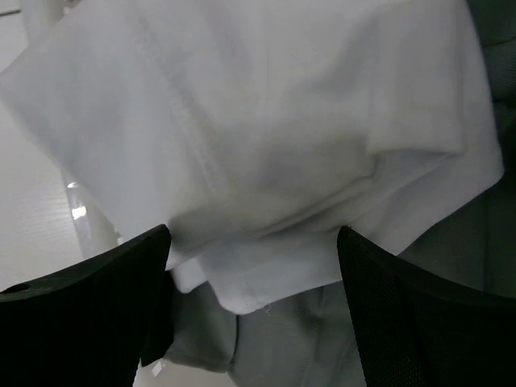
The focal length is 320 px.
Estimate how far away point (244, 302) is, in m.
0.167
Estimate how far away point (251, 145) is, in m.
0.131
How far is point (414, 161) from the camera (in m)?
0.126
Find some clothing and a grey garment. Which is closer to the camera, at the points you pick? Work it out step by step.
Clothing: pixel (266, 121), depth ≈ 12.8 cm
Grey garment: pixel (283, 343), depth ≈ 18.5 cm
Depths: 12.8 < 18.5
Closer: clothing
